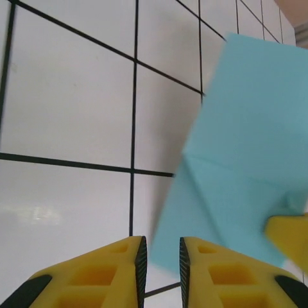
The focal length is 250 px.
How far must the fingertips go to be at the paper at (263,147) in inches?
5 inches
